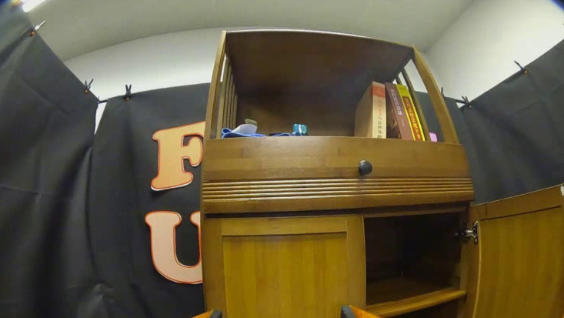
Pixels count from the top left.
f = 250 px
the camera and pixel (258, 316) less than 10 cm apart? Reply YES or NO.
NO
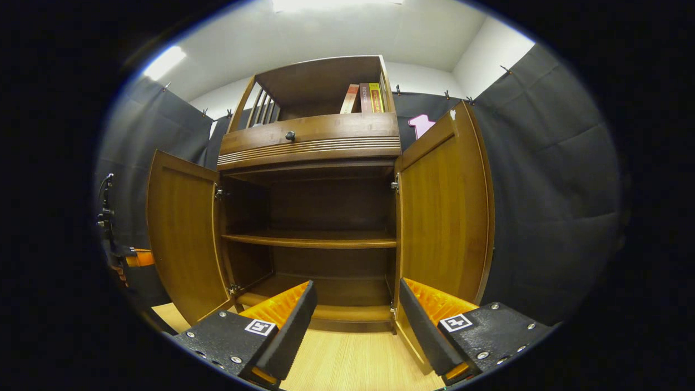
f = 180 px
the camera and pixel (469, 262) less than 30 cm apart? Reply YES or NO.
YES
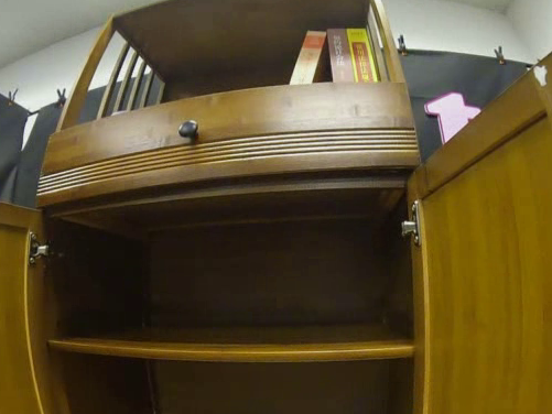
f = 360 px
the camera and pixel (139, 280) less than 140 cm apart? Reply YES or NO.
YES
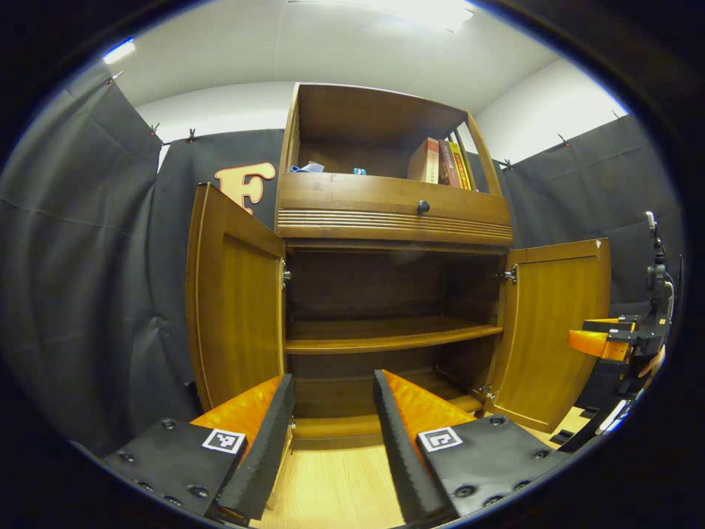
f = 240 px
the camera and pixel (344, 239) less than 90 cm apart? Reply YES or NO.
YES
